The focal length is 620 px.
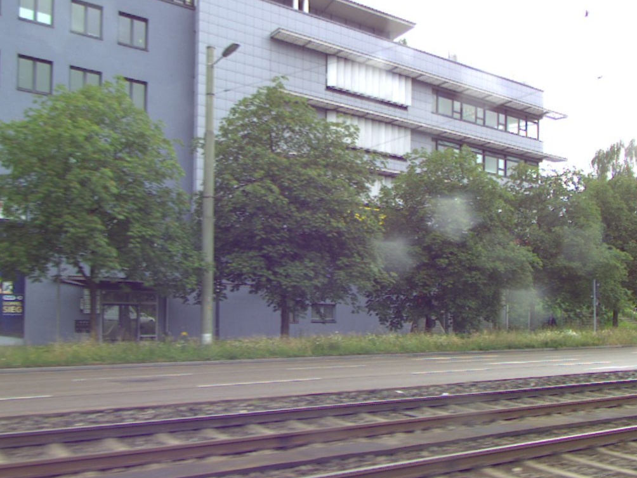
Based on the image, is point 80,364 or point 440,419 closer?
point 440,419

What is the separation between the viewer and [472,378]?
1227cm

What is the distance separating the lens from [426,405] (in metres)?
10.0

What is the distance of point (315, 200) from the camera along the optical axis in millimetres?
25176

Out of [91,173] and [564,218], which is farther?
[564,218]

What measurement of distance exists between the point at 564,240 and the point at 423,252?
34.1 feet

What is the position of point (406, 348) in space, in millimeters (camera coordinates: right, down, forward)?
(3506, 4206, 25003)

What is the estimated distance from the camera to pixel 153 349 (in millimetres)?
19267

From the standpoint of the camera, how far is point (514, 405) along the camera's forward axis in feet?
31.2

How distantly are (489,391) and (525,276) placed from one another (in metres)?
20.7

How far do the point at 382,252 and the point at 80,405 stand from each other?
2470cm

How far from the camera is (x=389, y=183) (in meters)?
35.4

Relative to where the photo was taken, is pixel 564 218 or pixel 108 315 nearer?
pixel 564 218

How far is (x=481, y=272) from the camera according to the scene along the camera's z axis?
29302 millimetres

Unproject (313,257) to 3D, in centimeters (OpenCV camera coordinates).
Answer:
(-22, 71, 2530)

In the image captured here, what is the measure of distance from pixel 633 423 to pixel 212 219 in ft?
67.8

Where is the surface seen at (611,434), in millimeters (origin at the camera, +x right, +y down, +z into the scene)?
(3631, 2338, 7835)

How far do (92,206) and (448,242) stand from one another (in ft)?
52.5

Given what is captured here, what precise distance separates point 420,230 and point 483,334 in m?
6.14

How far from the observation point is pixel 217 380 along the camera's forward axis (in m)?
12.5

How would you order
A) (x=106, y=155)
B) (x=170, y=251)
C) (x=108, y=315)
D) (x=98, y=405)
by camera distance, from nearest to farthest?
(x=98, y=405), (x=106, y=155), (x=170, y=251), (x=108, y=315)

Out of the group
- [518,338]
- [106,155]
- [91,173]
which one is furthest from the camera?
[518,338]

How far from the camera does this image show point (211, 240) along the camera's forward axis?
25.5 meters
